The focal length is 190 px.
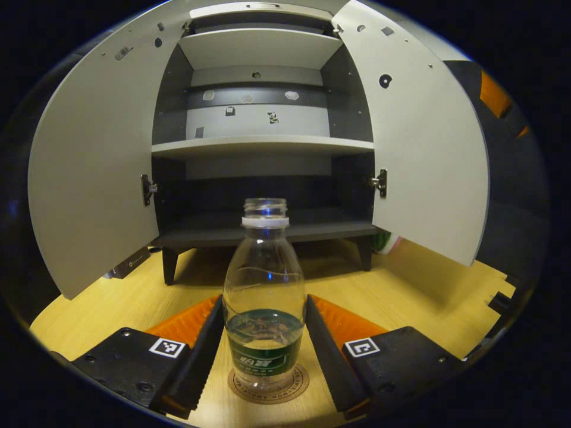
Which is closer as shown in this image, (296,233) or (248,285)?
(248,285)

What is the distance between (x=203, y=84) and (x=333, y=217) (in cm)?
67.2

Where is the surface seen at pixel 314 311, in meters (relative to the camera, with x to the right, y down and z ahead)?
(0.023, 0.078, 0.118)

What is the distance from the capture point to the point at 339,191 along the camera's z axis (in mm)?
576

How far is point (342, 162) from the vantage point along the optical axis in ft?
1.736

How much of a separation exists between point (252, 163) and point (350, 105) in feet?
1.189

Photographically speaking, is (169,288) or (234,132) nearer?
(169,288)

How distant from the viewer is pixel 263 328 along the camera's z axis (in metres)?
0.093

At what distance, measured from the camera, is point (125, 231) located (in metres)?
0.206

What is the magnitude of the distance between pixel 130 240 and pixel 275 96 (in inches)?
25.26

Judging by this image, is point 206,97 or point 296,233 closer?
point 296,233

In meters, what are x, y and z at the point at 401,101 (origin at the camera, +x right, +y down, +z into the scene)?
(0.225, -0.235, 0.244)

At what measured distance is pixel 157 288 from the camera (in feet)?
1.057

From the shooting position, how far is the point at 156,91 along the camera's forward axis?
24.0cm

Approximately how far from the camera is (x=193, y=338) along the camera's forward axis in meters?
0.074

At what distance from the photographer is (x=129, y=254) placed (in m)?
0.208

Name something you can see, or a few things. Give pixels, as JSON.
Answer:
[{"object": "round coaster", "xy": [270, 397]}]

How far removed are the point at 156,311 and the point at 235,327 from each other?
0.949 ft
